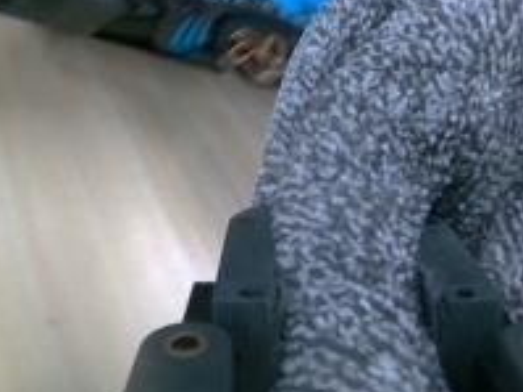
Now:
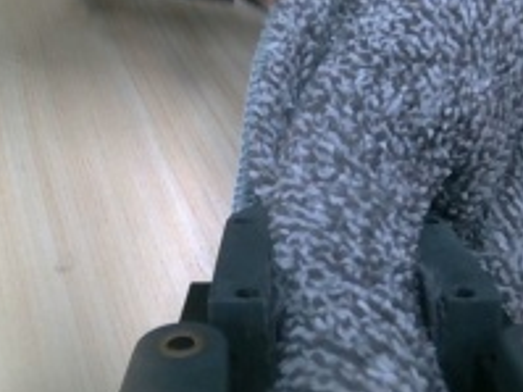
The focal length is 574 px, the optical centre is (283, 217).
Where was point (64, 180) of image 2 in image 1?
[49, 220]
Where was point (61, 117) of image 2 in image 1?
[42, 149]
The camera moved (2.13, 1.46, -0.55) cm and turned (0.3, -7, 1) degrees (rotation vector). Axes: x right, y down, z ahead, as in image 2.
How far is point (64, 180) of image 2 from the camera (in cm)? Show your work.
In image 1: (49, 220)
Lens distortion: small
With the camera's turn undone = (49, 220) rotated by (-0.3, 7, -1) degrees = (127, 226)
Disparity in x = 127 - 64 = 63 px
Pixels from centre = 127 - 283 = -156 px
Depth = (focal length · move right - pixels from centre · move ahead) / disparity = (574 · 2.13 - (-156) · (-0.55)) / 63 = (1222.62 - 85.8) / 63 = 1136.82 / 63 = 18.0 cm
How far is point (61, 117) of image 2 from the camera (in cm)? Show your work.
In image 1: (42, 149)
Lens distortion: small
With the camera's turn undone = (42, 149) rotated by (-0.3, 7, -1) degrees = (120, 158)
Disparity in x = 120 - 61 = 59 px
Pixels from centre = 120 - 283 = -163 px
Depth = (focal length · move right - pixels from centre · move ahead) / disparity = (574 · 2.13 - (-163) · (-0.55)) / 59 = (1222.62 - 89.65) / 59 = 1132.97 / 59 = 19.2 cm
